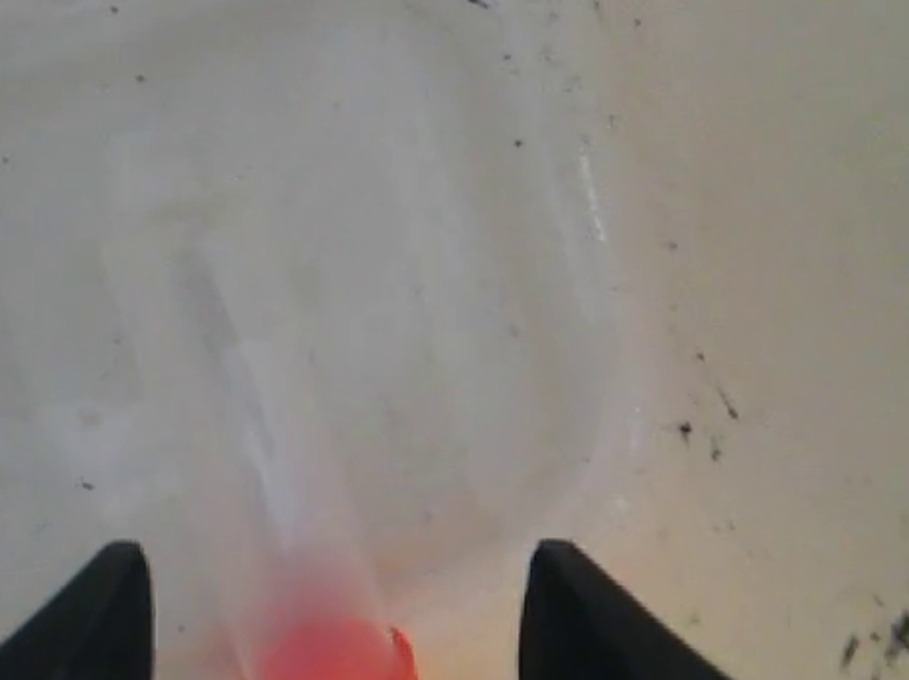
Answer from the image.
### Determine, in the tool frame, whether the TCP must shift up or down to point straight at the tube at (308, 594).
Down

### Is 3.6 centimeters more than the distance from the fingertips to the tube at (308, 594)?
Nope

